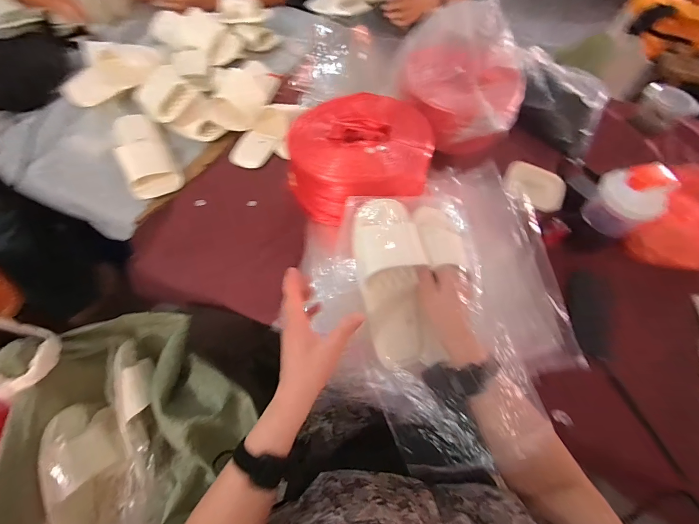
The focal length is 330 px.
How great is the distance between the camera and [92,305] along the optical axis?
1225 mm

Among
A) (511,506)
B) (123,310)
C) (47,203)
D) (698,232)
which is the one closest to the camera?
(511,506)

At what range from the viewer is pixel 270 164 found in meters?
0.766

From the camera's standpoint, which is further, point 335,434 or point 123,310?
point 123,310

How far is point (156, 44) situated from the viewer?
0.965 metres

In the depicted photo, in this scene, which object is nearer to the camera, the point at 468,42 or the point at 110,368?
the point at 110,368

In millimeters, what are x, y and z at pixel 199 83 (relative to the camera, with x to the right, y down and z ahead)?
(-364, -435, 802)

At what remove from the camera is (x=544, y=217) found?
0.687 metres

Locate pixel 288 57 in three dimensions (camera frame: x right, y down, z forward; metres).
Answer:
(-0.191, -0.642, 1.036)

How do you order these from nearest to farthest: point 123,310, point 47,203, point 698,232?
point 698,232 < point 47,203 < point 123,310

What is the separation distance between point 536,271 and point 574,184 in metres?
0.344

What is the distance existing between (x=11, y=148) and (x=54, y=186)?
12.7cm

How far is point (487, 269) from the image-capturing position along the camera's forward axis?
24.63 inches

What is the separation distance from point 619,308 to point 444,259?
0.429m

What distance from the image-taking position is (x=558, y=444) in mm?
397

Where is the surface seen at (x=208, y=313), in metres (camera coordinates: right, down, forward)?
(-0.333, 0.122, 0.777)

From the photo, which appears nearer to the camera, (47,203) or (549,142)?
(47,203)

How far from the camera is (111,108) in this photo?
2.557ft

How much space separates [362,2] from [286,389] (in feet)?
3.840

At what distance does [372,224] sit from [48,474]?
0.641m

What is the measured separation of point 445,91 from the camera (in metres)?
0.752

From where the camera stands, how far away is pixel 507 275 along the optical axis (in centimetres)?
60.7

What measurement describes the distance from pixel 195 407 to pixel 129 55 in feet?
2.724
